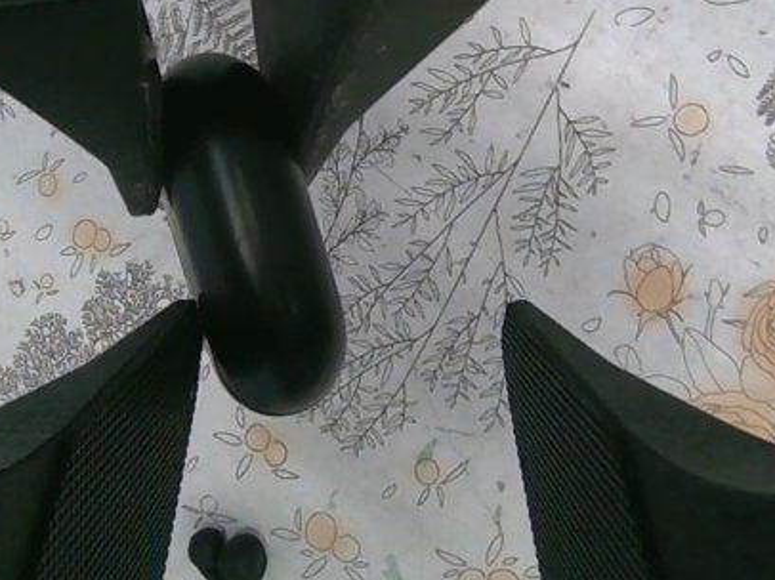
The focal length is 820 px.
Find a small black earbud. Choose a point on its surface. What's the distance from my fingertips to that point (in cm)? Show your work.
Where the fingertips would meet: at (356, 310), depth ≈ 14.9 cm
Small black earbud: at (231, 559), depth ≈ 26.8 cm
Ahead = object depth − fingertip depth = 26.8 − 14.9 = 11.9 cm
Right of the fingertips ≈ -4.3 cm
Down from the fingertips ≈ 9.7 cm
Distance = √(ahead² + right² + down²) = √(11.9² + (-4.3)² + 9.7²) = 15.9 cm
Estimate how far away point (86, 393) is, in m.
0.099
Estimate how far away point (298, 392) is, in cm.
14.2
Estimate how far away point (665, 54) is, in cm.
23.2
